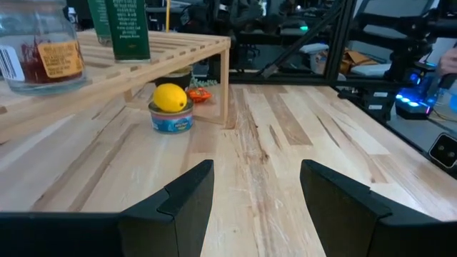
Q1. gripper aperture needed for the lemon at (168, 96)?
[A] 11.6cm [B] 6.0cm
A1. B

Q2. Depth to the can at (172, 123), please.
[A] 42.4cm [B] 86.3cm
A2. A

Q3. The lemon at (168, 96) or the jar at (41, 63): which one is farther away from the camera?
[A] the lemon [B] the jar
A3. A

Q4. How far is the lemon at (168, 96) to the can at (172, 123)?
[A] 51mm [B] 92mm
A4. A

